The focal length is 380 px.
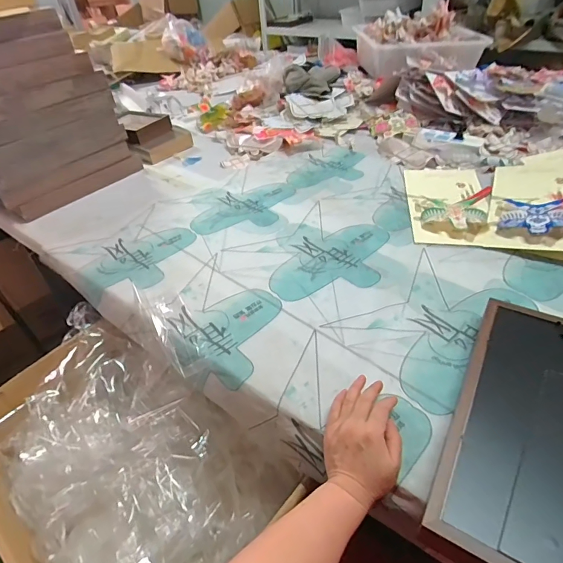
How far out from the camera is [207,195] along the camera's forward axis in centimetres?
100.7

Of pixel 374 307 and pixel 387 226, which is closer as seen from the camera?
pixel 374 307

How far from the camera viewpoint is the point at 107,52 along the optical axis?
7.372 feet

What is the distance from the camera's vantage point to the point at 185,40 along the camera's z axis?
6.548ft

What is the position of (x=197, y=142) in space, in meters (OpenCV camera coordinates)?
(-0.289, -0.481, 1.309)

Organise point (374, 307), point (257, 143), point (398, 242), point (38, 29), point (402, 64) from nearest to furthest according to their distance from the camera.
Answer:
point (374, 307)
point (398, 242)
point (38, 29)
point (257, 143)
point (402, 64)

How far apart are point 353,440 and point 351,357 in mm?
151

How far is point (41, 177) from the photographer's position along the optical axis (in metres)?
0.96

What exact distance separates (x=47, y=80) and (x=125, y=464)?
35.49 inches

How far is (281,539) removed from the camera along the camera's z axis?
364 mm

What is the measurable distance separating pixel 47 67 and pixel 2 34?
0.10 m

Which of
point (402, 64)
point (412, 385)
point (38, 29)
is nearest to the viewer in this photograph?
point (412, 385)

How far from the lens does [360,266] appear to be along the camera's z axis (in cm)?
72.9

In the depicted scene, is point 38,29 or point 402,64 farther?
point 402,64

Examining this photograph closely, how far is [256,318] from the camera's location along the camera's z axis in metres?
0.65

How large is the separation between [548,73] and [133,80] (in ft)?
6.13

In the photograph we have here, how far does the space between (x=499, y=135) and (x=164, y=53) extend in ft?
6.16

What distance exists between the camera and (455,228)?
77.1 cm

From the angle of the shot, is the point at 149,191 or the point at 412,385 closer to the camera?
the point at 412,385

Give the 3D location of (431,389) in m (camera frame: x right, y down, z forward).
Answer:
(0.205, 0.148, 0.517)

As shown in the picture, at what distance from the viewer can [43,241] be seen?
0.89m

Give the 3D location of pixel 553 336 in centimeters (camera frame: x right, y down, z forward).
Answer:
(36.7, 7.5, 51.1)

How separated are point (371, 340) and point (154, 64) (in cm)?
219.9
